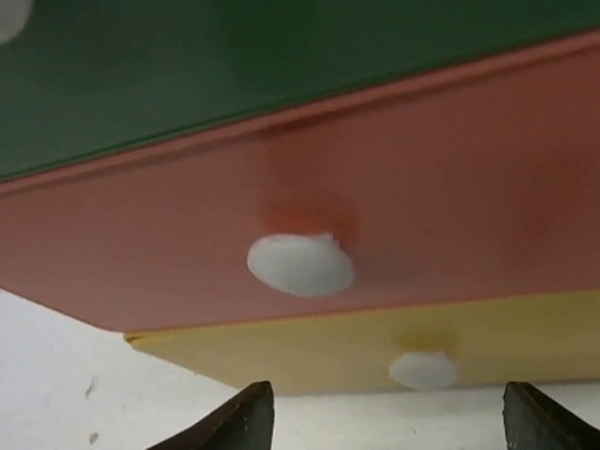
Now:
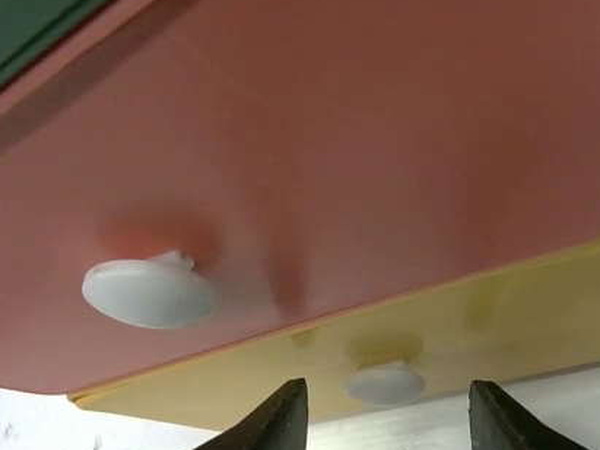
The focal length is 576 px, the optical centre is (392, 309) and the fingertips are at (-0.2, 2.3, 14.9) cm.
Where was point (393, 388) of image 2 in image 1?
[430, 374]
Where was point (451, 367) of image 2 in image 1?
[480, 364]
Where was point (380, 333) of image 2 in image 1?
[431, 327]
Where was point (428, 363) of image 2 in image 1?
[463, 358]
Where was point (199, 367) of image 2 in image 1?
[263, 329]
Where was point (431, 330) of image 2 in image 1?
[471, 332]
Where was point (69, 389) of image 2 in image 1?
[131, 329]
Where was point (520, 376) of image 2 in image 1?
[531, 379]
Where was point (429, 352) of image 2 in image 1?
[466, 349]
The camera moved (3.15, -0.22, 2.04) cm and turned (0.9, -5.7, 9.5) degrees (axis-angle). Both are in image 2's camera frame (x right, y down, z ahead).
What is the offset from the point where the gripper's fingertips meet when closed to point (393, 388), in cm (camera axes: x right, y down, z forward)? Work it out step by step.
Match in image 1: (430, 374)
Lens distortion: small
With the camera's turn undone = (430, 374) rotated by (-0.9, 5.7, -9.5) degrees = (499, 372)
Disparity in x = 499 - 393 = 106 px
Pixels from centre = 499 - 392 = 107 px
Depth = (focal length * move right - pixels from centre * move ahead) / disparity = (576 * 3.15 - 107 * 2.04) / 106 = (1814.4 - 218.28) / 106 = 1596.12 / 106 = 15.1 cm
Right of the camera = (x - centre x) * depth / focal length = (393 - 392) * 15.1 / 576 = 0.0 cm
Down from the camera = (y - centre y) * depth / focal length = (388 - 309) * 15.1 / 576 = 2.1 cm
Offset = (right, down, depth) - fingertips = (0.0, 2.1, 15.1) - (-0.2, 2.3, 14.9) = (0.2, -0.2, 0.2) cm
Between the fingers? yes
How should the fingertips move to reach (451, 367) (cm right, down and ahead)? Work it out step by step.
Match in image 1: (480, 364)
Lens distortion: small
With the camera's turn undone = (480, 364) rotated by (-0.9, 5.7, -9.5) degrees = (549, 354)
Disparity in x = 549 - 451 = 98 px
Pixels from centre = 549 - 392 = 157 px
Depth = (focal length * move right - pixels from centre * move ahead) / disparity = (576 * 3.15 - 157 * 2.04) / 98 = (1814.4 - 320.28) / 98 = 1494.12 / 98 = 15.2 cm
Right of the camera = (x - centre x) * depth / focal length = (451 - 392) * 15.2 / 576 = 1.6 cm
Down from the camera = (y - centre y) * depth / focal length = (367 - 309) * 15.2 / 576 = 1.5 cm
Offset = (right, down, depth) - fingertips = (1.6, 1.5, 15.2) - (-0.2, 2.3, 14.9) = (1.8, -0.8, 0.3) cm
Between the fingers? maybe
